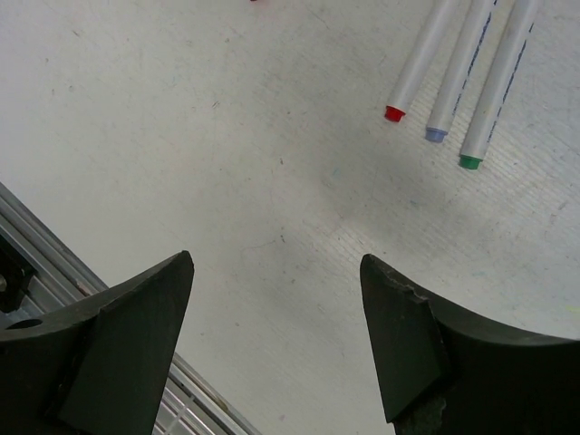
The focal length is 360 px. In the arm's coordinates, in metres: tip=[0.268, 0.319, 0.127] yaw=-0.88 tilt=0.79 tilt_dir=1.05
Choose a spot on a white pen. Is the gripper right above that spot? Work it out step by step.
White pen: pixel (522, 17)
Going straight down, the gripper lands at: (334, 223)
Error right in the image ≈ 0.103 m
Error up in the image ≈ 0.120 m
Image right, in the arm's axes = (cos(yaw), sin(yaw)) = (cos(-0.88), sin(-0.88)) = (0.637, -0.771)
Image up, in the arm's axes = (-sin(yaw), cos(yaw)) = (0.771, 0.637)
Move = error right × image right + error up × image up = 0.103 × (0.637, -0.771) + 0.120 × (0.771, 0.637) = (0.158, -0.003) m
Target = tip + move = (0.268, 0.319) + (0.158, -0.003) = (0.426, 0.316) m
Length of the move = √(0.158² + (-0.003)²) = 0.158 m
Lined up (within 0.02 m)? 0.158 ≥ 0.02, so no
